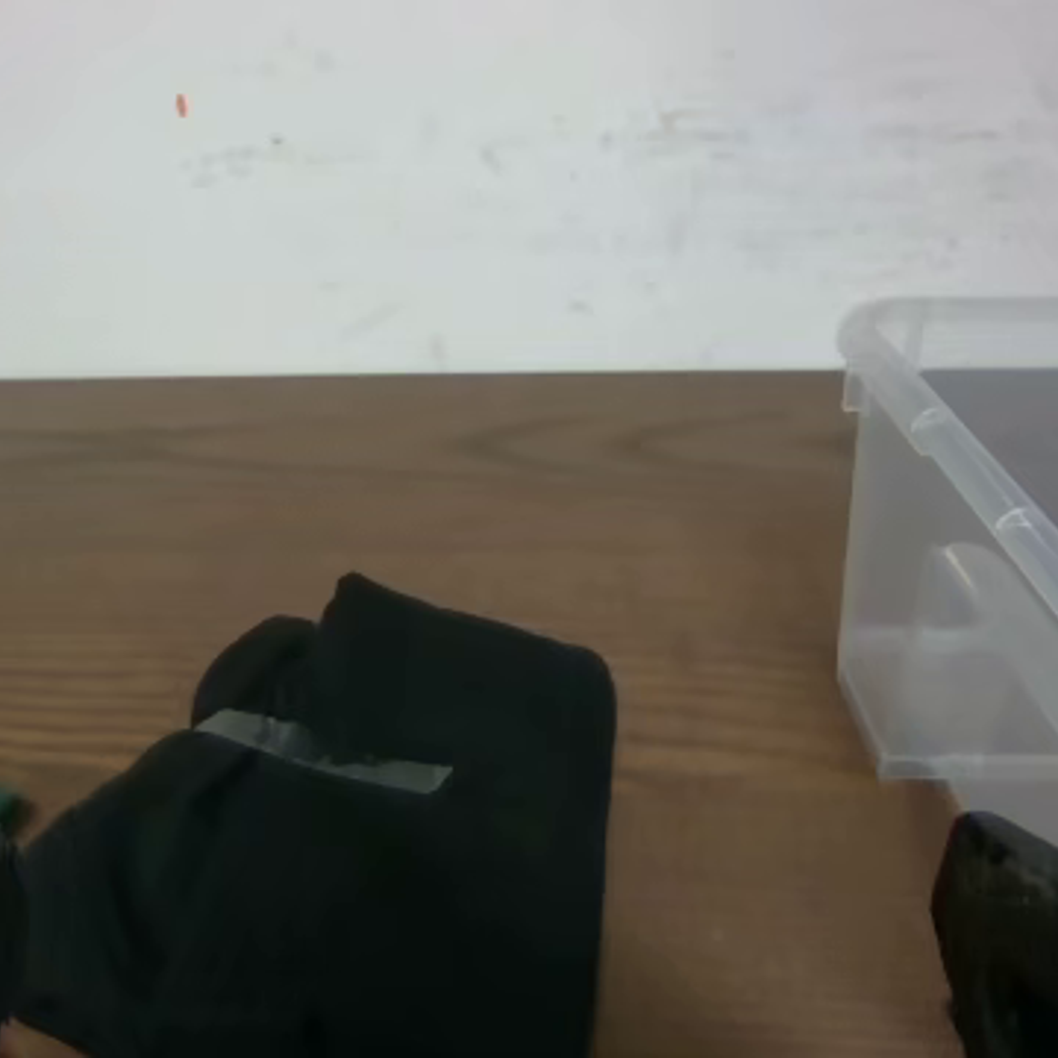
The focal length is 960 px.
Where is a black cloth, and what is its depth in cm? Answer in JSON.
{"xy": [286, 909], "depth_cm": 22.6}
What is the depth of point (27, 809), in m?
0.32
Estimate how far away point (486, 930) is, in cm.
22.9
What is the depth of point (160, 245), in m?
0.59
